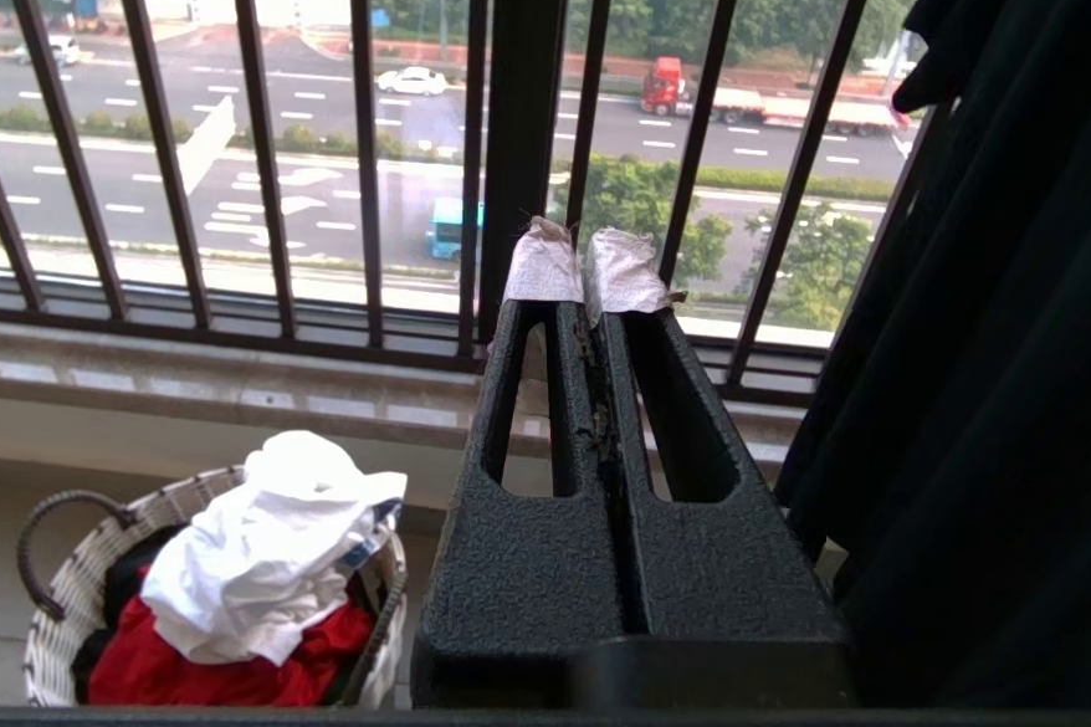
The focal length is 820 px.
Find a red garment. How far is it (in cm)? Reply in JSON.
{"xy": [146, 675], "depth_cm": 79.8}
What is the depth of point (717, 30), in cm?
81.6
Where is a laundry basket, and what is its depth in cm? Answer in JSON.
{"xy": [68, 604], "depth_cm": 87.4}
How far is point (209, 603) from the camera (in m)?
0.77
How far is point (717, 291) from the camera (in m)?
1.11
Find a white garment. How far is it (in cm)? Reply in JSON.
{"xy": [245, 582], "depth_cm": 75.8}
